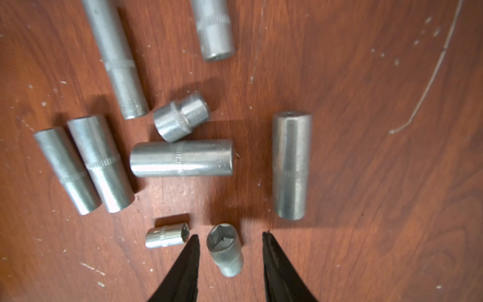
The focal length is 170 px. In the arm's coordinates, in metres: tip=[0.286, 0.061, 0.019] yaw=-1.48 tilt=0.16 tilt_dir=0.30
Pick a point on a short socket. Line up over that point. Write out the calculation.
Short socket: pixel (226, 250)
Spot straight below the gripper: (235, 245)
Offset right in the image ≈ -0.005 m
Offset up in the image ≈ 0.003 m
Image right, in the arm's axes = (cos(yaw), sin(yaw)) = (cos(-1.48), sin(-1.48)) = (0.091, -0.996)
Image up, in the arm's axes = (-sin(yaw), cos(yaw)) = (0.996, 0.091)
Move = offset right * image right + offset up * image up = -0.005 * (0.091, -0.996) + 0.003 * (0.996, 0.091) = (0.003, 0.005) m
New position = tip + move = (0.286, 0.061) + (0.003, 0.005) = (0.289, 0.066) m
Length of the move = sqrt(0.003^2 + 0.005^2) = 0.006 m
Lined up already (within 0.02 m)? 0.006 < 0.02, so yes
